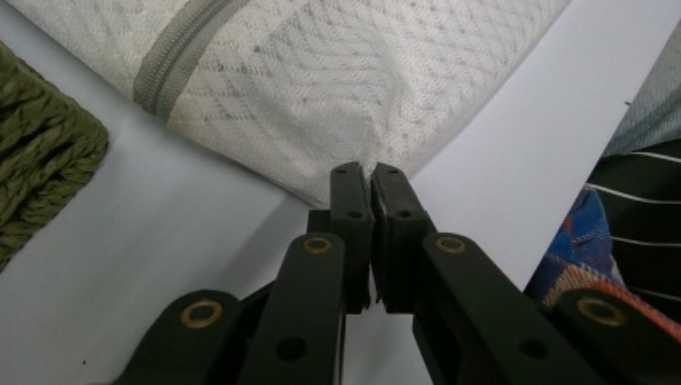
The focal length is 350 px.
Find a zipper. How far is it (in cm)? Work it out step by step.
Position in the image: (172, 64)
Edge pixels: (162, 31), (199, 56)
Span in the image = √((199 - 162)² + (56 - 31)²) = 45 px
Actual span ≈ 1.2 cm
Distance = focal length · actual span / span in the image = 350 · 1.2 / 45 = 9.3 cm
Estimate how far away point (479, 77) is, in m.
0.129
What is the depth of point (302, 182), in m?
0.103
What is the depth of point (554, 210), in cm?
12.8
